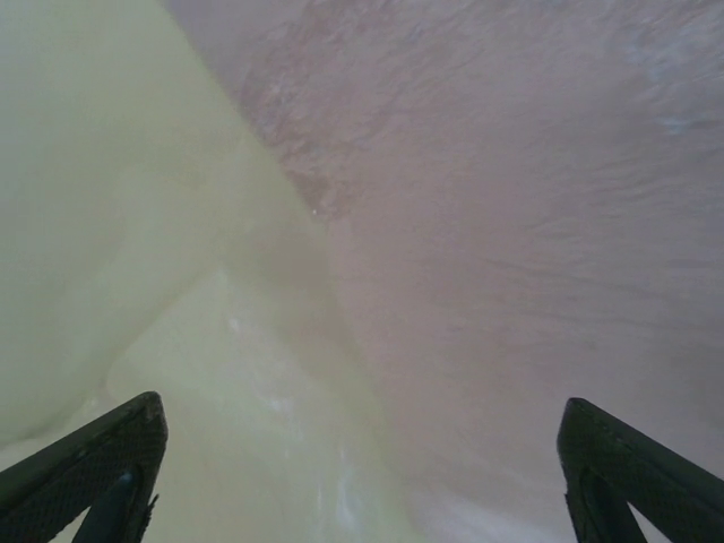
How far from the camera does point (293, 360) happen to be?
0.631 ft

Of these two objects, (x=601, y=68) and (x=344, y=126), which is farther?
(x=344, y=126)

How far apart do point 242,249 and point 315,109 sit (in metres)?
0.079

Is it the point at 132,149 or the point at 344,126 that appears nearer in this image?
the point at 344,126

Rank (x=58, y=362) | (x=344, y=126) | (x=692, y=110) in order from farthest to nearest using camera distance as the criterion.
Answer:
(x=58, y=362) → (x=344, y=126) → (x=692, y=110)

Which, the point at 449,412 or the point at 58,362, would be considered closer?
the point at 449,412

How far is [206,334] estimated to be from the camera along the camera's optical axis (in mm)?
225

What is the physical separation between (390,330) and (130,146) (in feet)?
0.701

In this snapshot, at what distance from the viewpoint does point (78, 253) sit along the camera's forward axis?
0.874 feet

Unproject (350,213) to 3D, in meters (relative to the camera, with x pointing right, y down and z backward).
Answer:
(-0.004, -0.024, -0.192)

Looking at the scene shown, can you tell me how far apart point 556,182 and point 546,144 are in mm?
14

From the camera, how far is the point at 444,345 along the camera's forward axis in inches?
6.12

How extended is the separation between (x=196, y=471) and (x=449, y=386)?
131mm

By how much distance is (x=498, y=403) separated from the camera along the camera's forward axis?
14.1 cm

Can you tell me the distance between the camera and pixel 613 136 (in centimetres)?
13.7

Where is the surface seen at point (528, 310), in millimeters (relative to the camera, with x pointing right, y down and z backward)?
(54, 13, -142)

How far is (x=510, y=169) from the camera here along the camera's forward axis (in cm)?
15.5

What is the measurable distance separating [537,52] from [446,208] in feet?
0.208

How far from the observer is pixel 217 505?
197 millimetres

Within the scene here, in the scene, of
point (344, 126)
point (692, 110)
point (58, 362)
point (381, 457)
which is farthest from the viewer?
point (58, 362)

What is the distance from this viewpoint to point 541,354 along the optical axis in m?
0.137

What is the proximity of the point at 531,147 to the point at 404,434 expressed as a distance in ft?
0.358

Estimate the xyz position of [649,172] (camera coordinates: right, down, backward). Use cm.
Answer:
(8.5, -2.8, -13.0)
